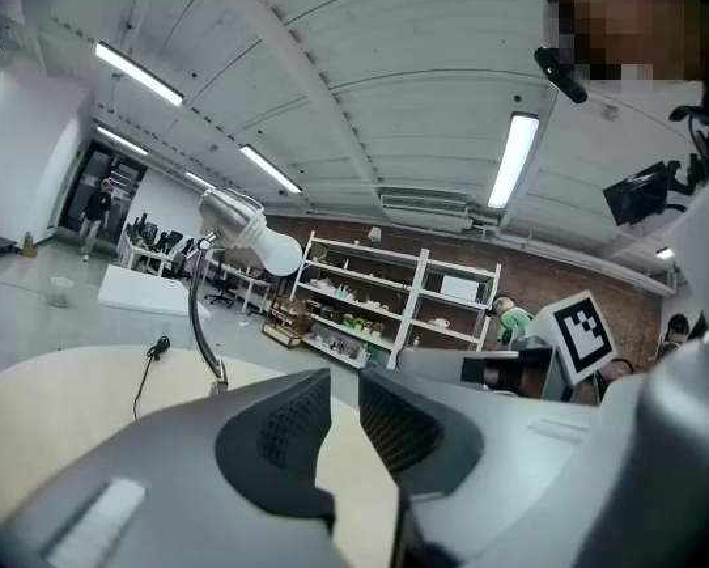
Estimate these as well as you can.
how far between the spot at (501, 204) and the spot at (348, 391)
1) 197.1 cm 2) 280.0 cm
2
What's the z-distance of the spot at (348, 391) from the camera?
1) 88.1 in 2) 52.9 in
1
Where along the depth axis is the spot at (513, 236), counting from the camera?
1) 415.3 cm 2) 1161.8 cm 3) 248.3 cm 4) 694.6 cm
3
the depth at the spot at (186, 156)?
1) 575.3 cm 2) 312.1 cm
2
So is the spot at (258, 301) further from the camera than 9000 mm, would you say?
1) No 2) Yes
1
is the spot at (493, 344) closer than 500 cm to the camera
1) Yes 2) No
1
